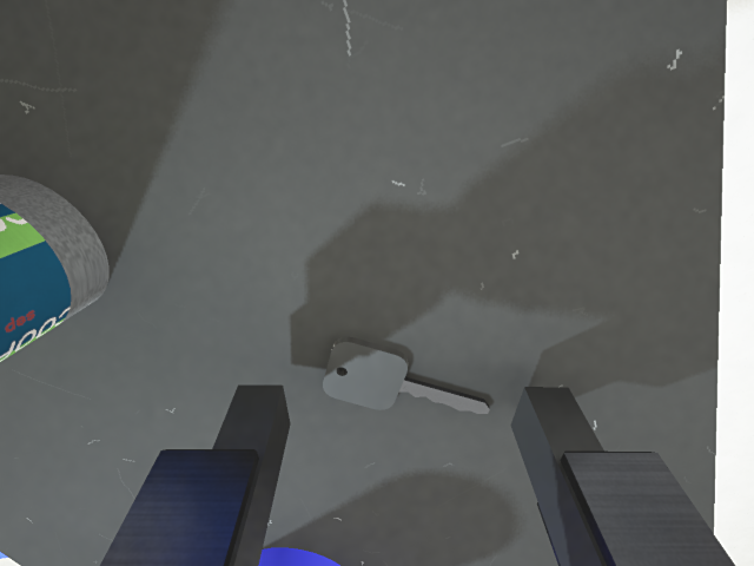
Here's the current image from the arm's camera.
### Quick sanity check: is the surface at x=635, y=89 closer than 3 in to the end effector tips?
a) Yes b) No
b

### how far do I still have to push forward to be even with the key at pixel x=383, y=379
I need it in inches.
0.4 in.

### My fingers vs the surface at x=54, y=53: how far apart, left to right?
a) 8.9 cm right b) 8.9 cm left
b

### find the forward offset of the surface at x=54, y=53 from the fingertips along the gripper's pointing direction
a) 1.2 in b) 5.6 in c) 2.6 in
a

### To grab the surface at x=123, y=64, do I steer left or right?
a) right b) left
b

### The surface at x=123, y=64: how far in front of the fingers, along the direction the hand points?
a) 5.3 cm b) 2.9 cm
b

